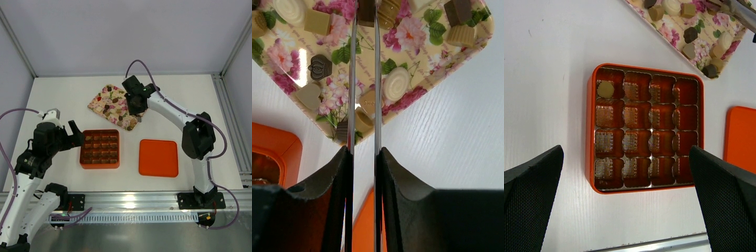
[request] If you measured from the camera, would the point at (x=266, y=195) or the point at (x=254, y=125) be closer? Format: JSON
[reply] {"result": "point at (x=266, y=195)"}
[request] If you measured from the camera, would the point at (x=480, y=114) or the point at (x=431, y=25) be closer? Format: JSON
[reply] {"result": "point at (x=431, y=25)"}
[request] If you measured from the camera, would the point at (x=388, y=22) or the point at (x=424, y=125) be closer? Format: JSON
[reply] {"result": "point at (x=388, y=22)"}
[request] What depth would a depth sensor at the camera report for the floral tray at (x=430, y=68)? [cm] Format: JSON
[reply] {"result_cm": 22.8}
